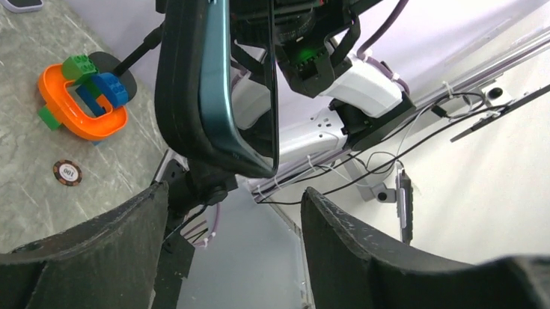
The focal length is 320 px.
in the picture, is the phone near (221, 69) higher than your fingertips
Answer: yes
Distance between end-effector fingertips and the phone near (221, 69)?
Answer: 8.1 centimetres
